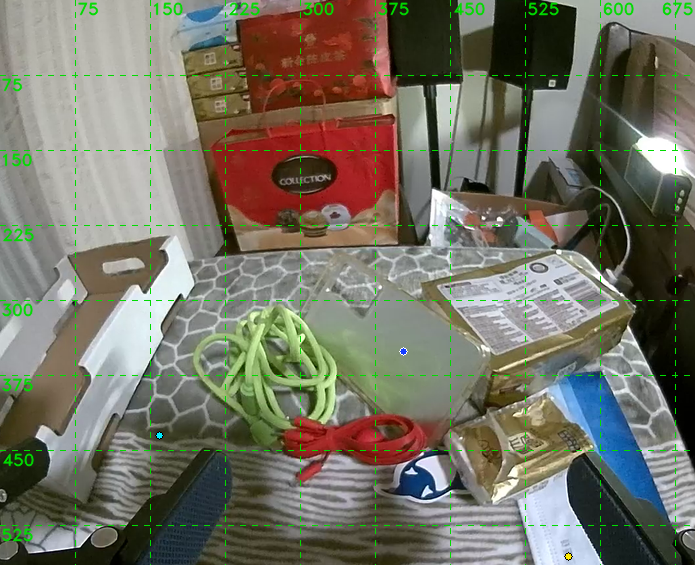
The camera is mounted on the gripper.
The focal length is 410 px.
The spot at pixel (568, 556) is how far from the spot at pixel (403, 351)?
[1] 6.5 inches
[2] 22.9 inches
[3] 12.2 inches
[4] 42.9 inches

[1] 6.5 inches

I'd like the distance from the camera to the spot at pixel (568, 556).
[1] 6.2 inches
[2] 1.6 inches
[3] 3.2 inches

[1] 6.2 inches

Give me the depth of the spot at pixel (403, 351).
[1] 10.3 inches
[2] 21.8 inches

[1] 10.3 inches

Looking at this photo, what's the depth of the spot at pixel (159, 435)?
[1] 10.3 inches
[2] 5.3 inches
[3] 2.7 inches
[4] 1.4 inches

[1] 10.3 inches

